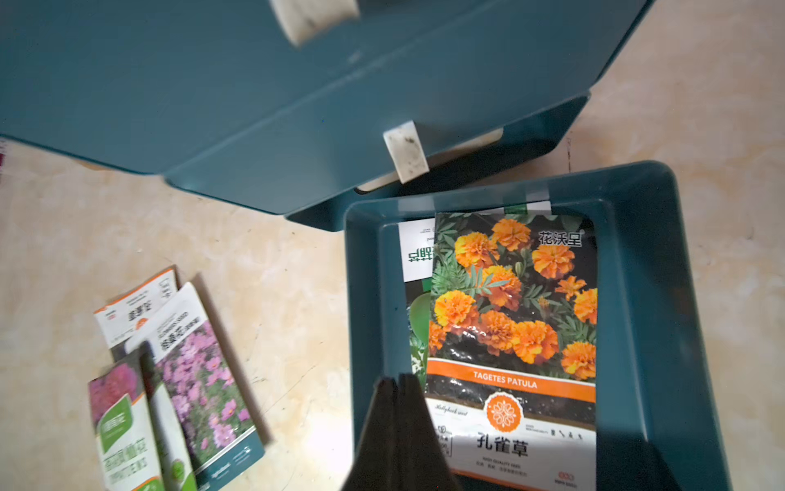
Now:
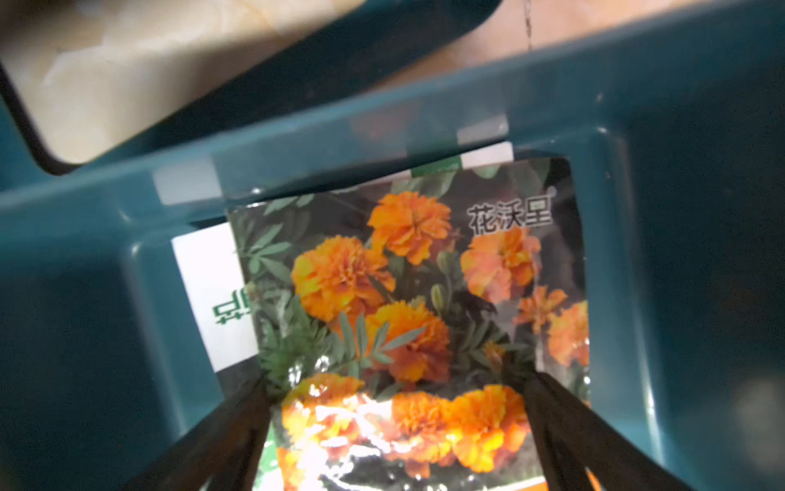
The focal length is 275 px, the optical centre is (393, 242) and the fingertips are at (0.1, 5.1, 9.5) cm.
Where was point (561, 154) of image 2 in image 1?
[584, 214]
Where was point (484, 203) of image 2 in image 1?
[547, 231]
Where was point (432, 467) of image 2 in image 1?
[501, 352]
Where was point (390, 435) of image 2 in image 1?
[483, 330]
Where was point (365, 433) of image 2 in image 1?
[471, 326]
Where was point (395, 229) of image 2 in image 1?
[504, 234]
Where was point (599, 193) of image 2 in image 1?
[606, 237]
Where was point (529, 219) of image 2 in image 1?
[569, 242]
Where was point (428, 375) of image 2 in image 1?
[507, 305]
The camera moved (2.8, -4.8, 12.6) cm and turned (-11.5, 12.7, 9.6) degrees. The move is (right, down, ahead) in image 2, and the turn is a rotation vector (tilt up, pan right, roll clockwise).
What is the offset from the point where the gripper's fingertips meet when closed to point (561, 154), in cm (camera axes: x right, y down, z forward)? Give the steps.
Same point in image 1: (584, 214)
Lens distortion: small
Without the rotation = (584, 214) rotated by (11.5, -12.7, -9.6) degrees = (500, 138)
Disparity in x = 500 - 561 = -61 px
Pixels from centre = 500 - 393 = 107 px
Depth = (focal length * move right - pixels from centre * move ahead) / disparity = (275 * 2.8 - 107 * 12.6) / (-61) = (770 - 1348.2) / (-61) = -578.2 / (-61) = 9.5 cm
Right of the camera ~ 5.8 cm
Down from the camera ~ -2.8 cm
Offset = (right, down, depth) - fingertips = (5.8, -2.8, 9.5) - (0.1, 5.1, 9.5) = (5.7, -7.9, 0.0) cm
Would closing now pinch that exact spot? no
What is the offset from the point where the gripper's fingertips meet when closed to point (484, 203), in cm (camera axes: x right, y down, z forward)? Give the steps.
Same point in image 1: (547, 231)
Lens distortion: small, but non-square pixels can throw off triangulation
Depth ~ 9.1 cm
Right of the camera = (x - centre x) * depth / focal length = (484 - 393) * 9.1 / 275 = 3.0 cm
Down from the camera = (y - centre y) * depth / focal length = (203 - 242) * 9.1 / 275 = -1.3 cm
Offset = (right, down, depth) - fingertips = (3.0, -1.3, 9.1) - (0.1, 5.1, 9.5) = (2.9, -6.4, -0.4) cm
Would closing now pinch that exact spot? no
